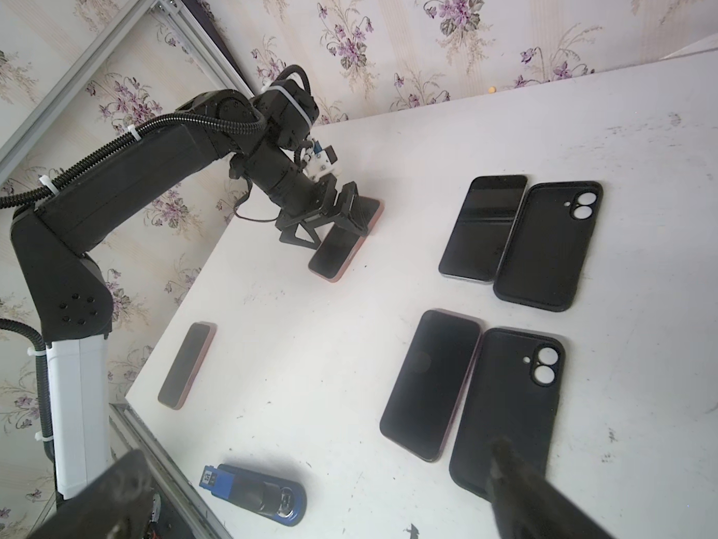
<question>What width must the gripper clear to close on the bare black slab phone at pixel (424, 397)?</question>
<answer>0.066 metres</answer>
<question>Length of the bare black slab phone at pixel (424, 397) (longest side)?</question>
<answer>0.145 metres</answer>
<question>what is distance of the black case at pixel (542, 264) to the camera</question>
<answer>0.380 metres</answer>
